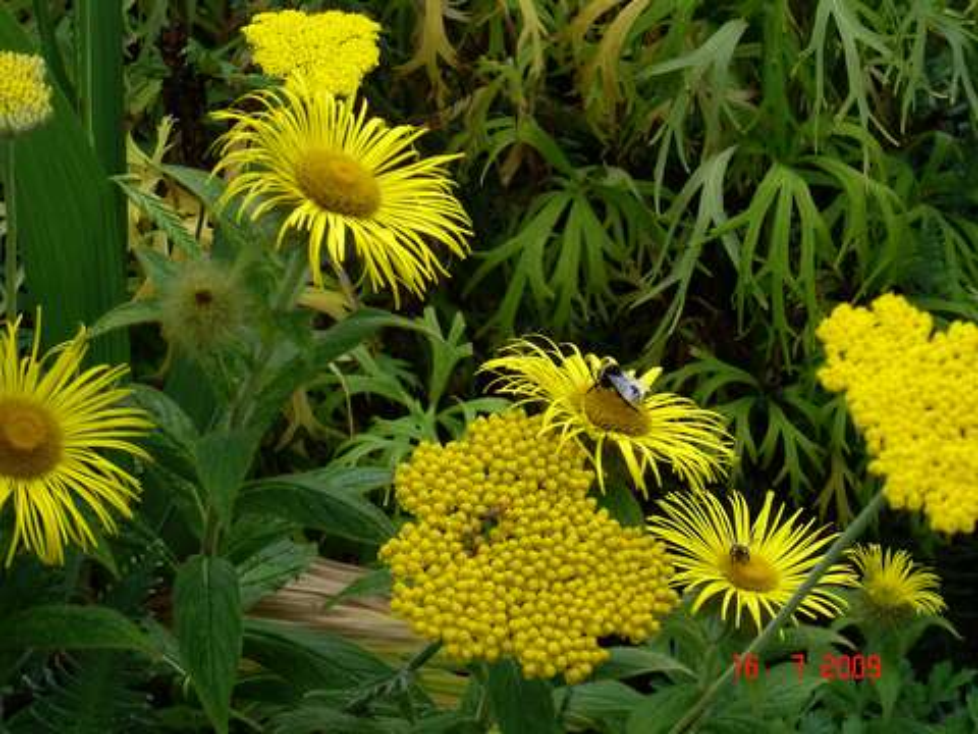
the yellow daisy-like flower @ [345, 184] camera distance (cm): 77.6
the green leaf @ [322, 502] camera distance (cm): 82.4
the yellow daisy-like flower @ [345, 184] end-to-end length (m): 0.087
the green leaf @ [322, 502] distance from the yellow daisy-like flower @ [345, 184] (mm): 111
